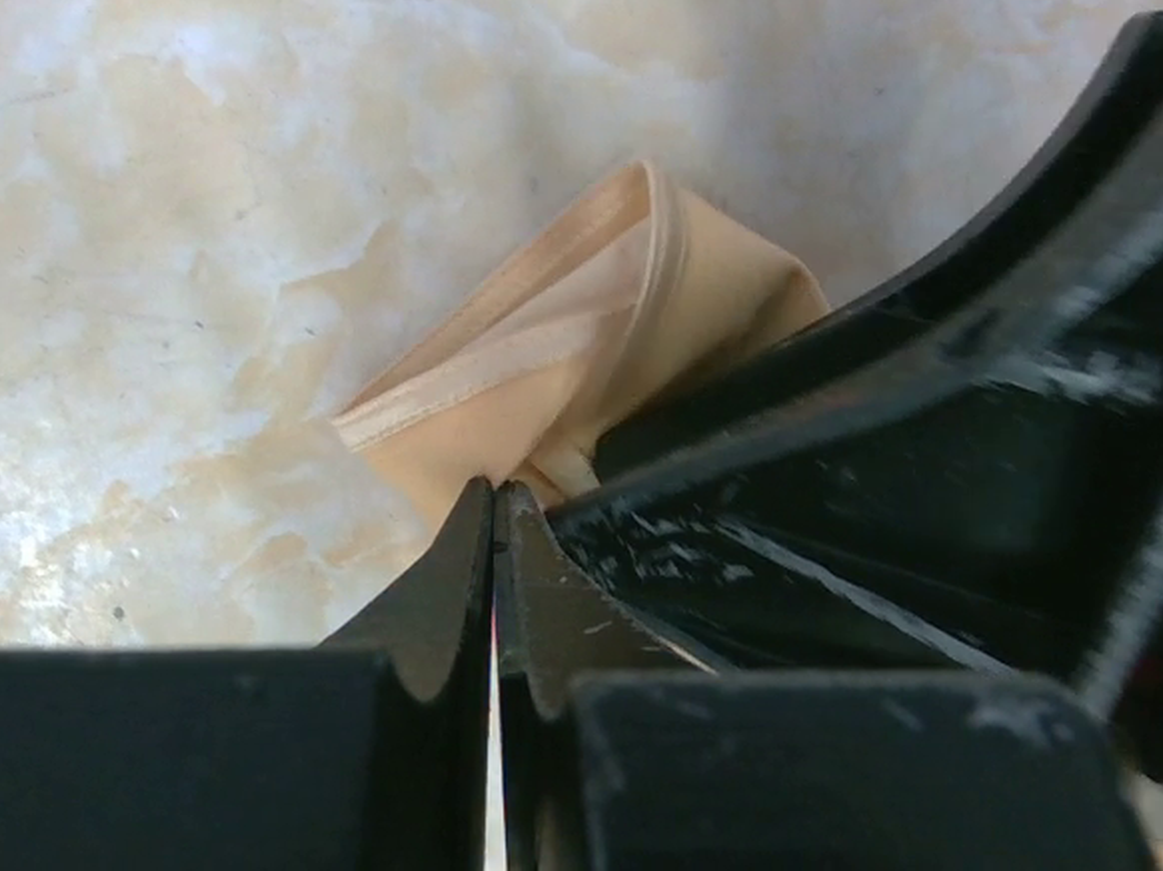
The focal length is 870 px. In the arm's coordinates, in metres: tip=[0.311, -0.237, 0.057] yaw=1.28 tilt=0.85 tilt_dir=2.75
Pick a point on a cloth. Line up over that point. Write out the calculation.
Cloth: at (644, 292)
Spot straight below the gripper: (476, 474)
Offset right in the image ≈ 0.026 m
Offset up in the image ≈ 0.037 m
Image right, in the arm's axes = (cos(yaw), sin(yaw)) = (cos(1.28), sin(1.28)) = (0.287, 0.958)
Image up, in the arm's axes = (-sin(yaw), cos(yaw)) = (-0.958, 0.287)
Move = offset right × image right + offset up × image up = 0.026 × (0.287, 0.958) + 0.037 × (-0.958, 0.287) = (-0.028, 0.036) m
Target = tip + move = (0.311, -0.237) + (-0.028, 0.036) = (0.283, -0.201) m
Distance to move = √((-0.028)² + 0.036²) = 0.046 m
Lined up to begin with (within 0.02 m)? 0.046 ≥ 0.02, so no
